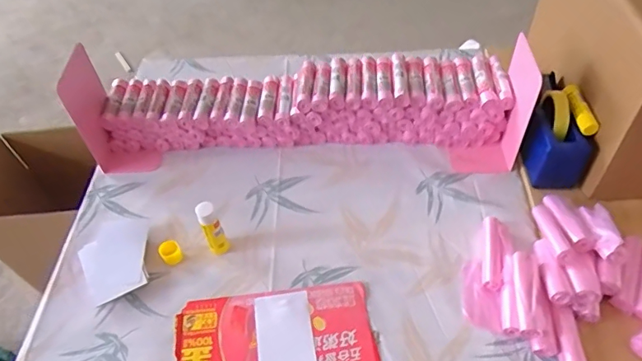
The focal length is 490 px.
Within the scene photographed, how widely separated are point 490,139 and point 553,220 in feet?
0.729

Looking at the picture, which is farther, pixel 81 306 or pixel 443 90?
pixel 443 90

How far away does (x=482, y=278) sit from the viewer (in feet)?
2.436

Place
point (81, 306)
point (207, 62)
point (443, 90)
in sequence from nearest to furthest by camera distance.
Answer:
point (81, 306) → point (443, 90) → point (207, 62)

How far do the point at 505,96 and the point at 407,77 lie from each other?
0.572 ft

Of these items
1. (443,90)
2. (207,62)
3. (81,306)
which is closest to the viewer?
(81,306)

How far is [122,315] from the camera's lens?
75.0 cm

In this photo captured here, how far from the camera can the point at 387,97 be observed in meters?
0.879

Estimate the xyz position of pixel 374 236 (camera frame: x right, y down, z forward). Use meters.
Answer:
(0.088, 0.093, 0.817)

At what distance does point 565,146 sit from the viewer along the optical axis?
0.795 m

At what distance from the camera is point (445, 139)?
3.038 ft

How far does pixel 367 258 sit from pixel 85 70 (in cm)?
59.1

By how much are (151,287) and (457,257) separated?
485 millimetres

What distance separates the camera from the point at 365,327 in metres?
0.711

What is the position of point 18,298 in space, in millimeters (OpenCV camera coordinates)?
(-843, 329, 1375)

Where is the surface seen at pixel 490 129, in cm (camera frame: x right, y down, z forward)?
(31.2, -9.3, 90.6)

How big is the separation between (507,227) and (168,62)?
0.810m

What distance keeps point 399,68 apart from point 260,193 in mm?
344

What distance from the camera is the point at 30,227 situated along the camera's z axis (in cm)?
111.4

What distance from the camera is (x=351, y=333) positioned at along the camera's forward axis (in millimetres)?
707

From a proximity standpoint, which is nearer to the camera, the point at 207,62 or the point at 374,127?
the point at 374,127

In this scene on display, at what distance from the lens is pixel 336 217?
84.5 centimetres

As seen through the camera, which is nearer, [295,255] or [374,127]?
[295,255]
